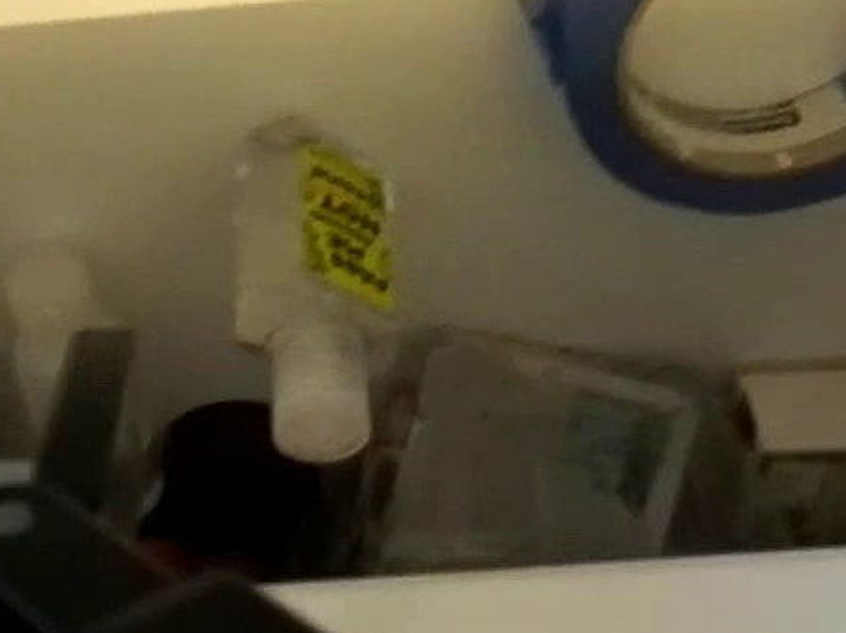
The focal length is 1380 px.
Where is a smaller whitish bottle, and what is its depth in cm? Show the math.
Location: (311, 219)
Edges: (236, 291), (394, 291)
Apparent size = 394 − 236 = 158 px
True size ≈ 4.0 cm
Depth = focal length × true size ÷ apparent size = 1380 × 4.0 ÷ 158 = 34.9 cm
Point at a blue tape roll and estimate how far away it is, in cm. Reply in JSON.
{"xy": [588, 8], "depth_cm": 32.1}
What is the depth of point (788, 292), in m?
0.42
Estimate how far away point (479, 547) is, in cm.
39.3
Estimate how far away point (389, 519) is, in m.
0.41
